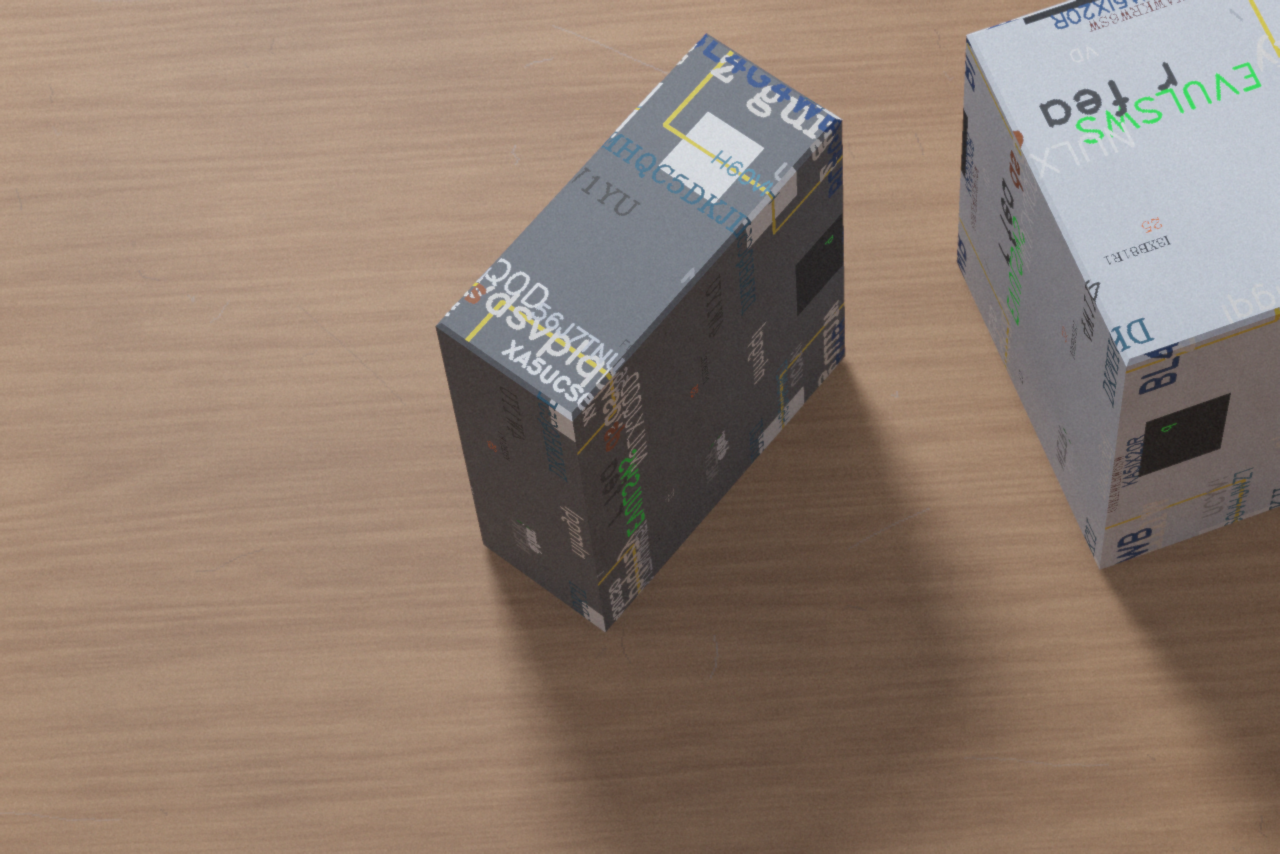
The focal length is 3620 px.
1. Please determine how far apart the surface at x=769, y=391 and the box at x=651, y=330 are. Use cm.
6.9 cm
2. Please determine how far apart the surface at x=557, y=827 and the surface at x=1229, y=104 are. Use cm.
16.9 cm
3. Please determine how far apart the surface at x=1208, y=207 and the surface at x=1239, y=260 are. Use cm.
1.1 cm
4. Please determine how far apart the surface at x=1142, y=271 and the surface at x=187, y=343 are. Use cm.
19.1 cm
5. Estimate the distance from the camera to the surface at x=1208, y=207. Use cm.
59.0 cm
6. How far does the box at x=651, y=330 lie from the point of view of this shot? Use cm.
58.0 cm
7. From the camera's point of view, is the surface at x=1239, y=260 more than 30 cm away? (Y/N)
Y
